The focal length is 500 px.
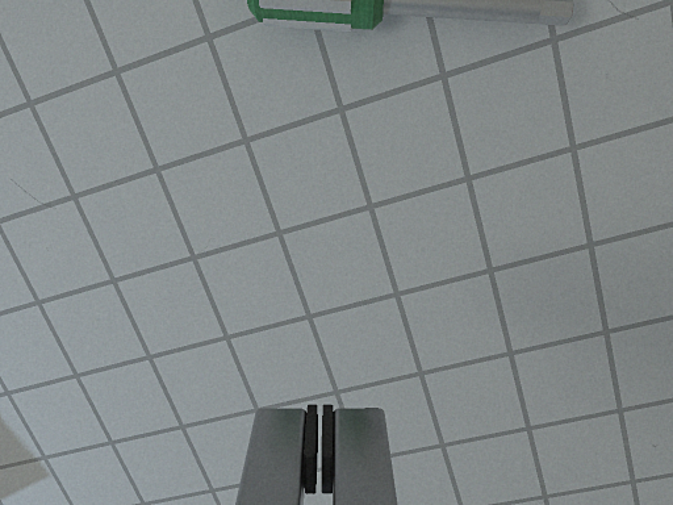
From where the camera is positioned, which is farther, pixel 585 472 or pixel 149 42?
pixel 585 472

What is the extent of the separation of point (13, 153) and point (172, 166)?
0.215ft

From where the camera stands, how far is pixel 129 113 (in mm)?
192

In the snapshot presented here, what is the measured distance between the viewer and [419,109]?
183mm

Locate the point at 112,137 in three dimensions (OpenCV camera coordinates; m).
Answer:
(-0.087, -0.045, 0.196)

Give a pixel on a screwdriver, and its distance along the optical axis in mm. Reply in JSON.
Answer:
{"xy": [373, 9], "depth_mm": 157}

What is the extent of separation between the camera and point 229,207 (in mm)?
201

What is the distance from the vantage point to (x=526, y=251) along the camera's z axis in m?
0.195

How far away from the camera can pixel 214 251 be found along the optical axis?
207mm

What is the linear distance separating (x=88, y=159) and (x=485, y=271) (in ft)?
0.536

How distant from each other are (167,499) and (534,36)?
260 mm

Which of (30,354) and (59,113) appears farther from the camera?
(30,354)

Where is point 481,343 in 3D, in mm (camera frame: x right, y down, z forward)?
(60, 38, 209)

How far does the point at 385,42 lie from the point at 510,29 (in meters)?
0.042

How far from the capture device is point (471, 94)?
0.179 m

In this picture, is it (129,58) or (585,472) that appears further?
(585,472)

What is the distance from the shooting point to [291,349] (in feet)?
0.715

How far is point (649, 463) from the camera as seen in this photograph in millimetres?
220
